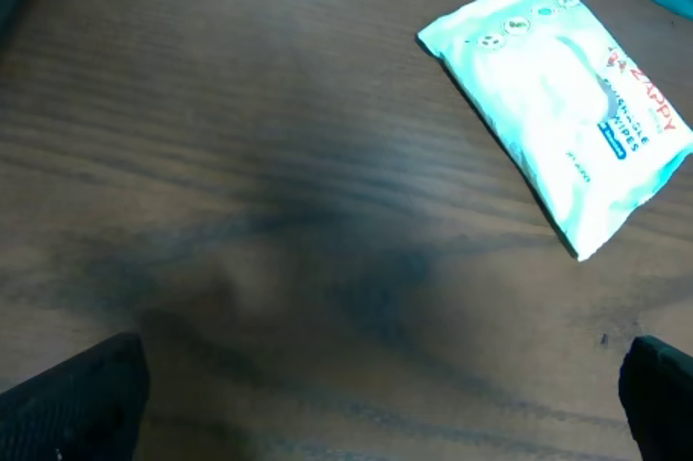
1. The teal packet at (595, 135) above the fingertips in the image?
yes
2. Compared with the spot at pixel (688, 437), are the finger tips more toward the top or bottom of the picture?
top
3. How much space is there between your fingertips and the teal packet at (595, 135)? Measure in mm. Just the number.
152
